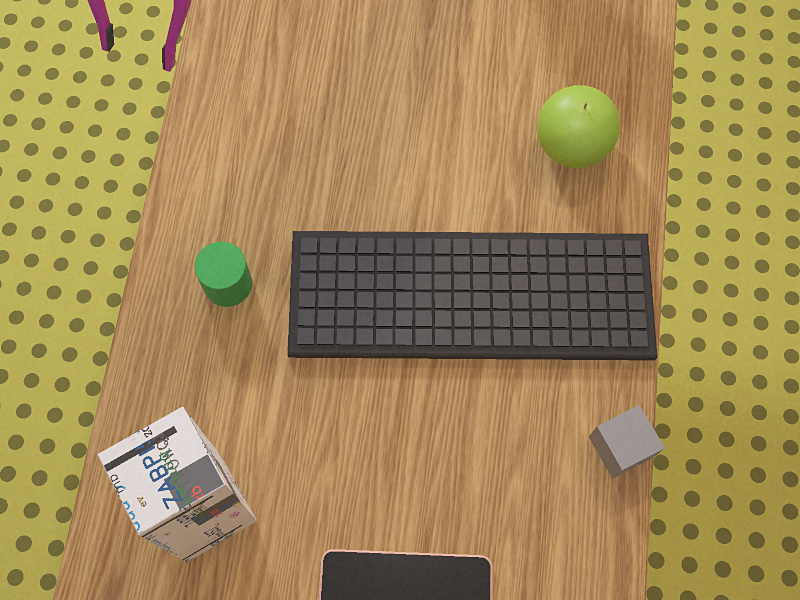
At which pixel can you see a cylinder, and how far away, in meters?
(223, 274), 1.019 meters

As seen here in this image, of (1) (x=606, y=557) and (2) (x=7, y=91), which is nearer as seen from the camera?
(1) (x=606, y=557)

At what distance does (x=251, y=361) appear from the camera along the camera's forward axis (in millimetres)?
1044

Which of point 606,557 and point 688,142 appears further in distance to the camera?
point 688,142

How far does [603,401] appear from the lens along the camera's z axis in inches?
40.69

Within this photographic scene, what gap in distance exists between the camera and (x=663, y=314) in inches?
80.80

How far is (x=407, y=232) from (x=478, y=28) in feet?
0.855

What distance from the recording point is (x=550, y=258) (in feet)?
3.491

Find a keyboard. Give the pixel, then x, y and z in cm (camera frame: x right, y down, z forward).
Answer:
[471, 296], at (7.0, -0.3, 105.3)

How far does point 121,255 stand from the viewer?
6.842 feet

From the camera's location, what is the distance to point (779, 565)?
189.7 centimetres

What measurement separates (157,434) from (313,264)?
297 millimetres

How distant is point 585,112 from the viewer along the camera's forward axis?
3.448 ft

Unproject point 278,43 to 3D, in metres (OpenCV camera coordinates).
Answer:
(-0.132, -0.279, 1.164)

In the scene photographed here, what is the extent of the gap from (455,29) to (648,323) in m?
0.388

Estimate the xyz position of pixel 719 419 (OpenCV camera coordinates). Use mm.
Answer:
(592, 222, 1985)

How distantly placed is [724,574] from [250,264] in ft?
3.961

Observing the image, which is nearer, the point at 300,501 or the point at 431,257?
the point at 300,501

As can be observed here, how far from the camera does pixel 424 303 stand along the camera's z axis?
104.8cm
